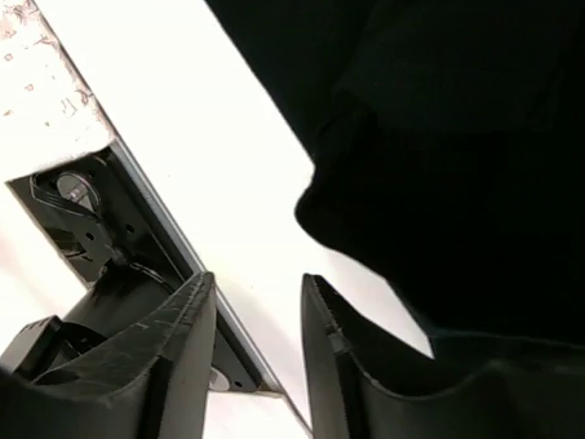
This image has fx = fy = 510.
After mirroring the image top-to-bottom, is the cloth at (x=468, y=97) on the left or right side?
right
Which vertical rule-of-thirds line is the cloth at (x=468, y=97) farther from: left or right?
left
